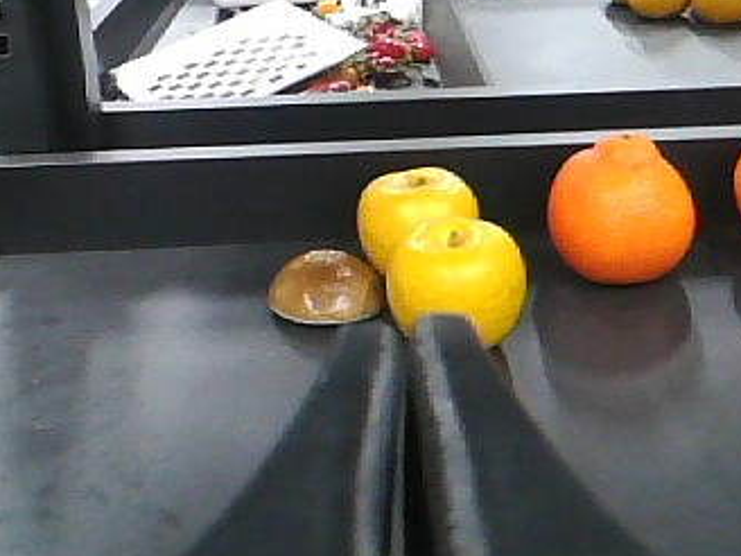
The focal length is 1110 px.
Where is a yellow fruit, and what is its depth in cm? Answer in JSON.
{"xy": [461, 265], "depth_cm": 63.4}
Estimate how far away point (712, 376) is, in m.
0.63
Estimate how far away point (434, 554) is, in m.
0.09
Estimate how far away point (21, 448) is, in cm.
57.7
